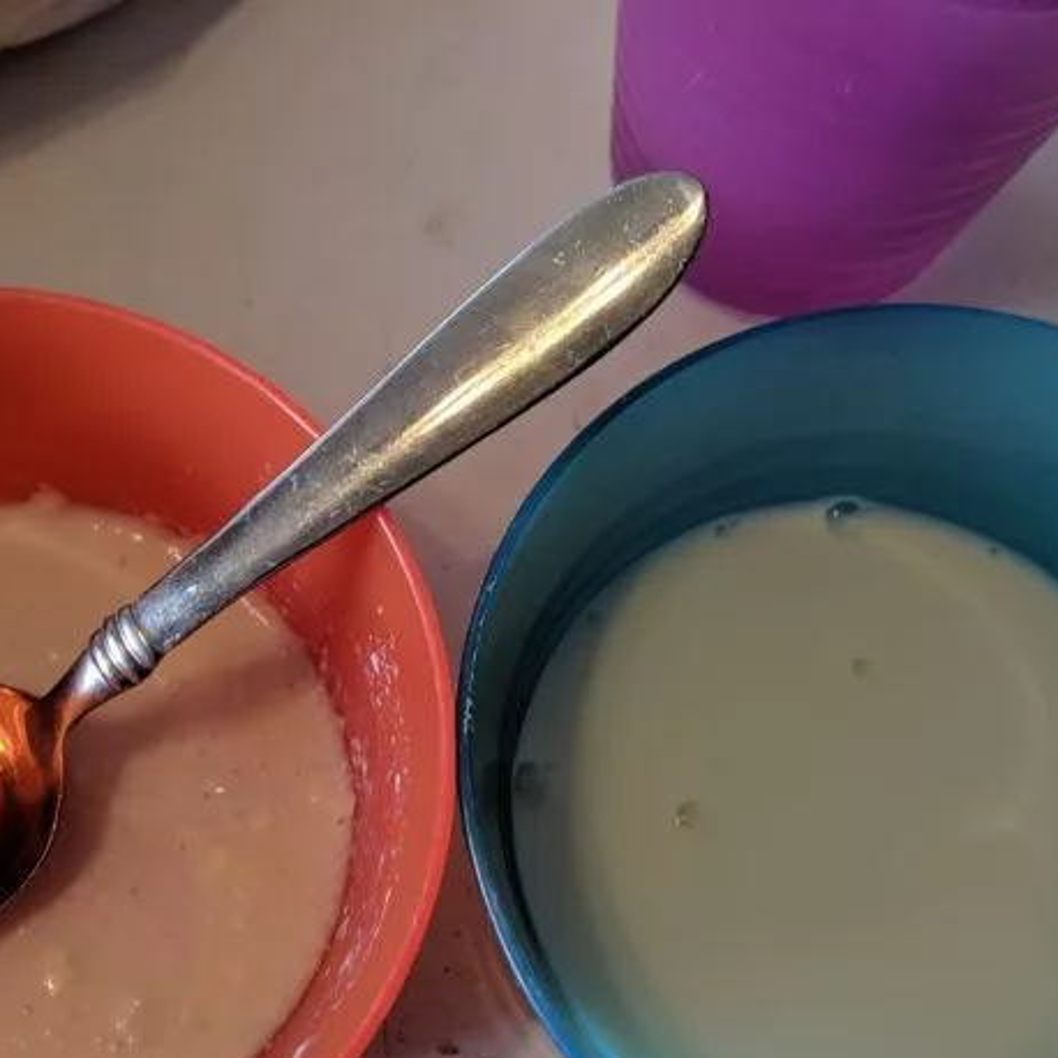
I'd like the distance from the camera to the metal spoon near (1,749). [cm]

About 36.9 centimetres.

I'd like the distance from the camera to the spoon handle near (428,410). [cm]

About 32.9 centimetres.

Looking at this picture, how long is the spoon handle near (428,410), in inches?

It measures roughly 4.1 inches.

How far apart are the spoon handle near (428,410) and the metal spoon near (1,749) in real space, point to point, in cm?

Roughly 8.5 centimetres in a straight line.

